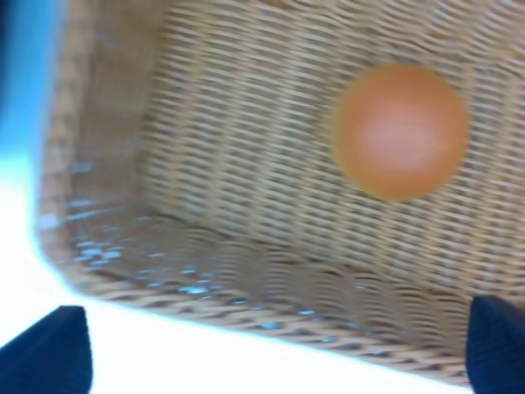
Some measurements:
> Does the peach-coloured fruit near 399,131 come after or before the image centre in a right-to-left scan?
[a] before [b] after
a
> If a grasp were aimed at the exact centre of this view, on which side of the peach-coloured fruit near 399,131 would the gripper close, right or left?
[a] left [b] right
a
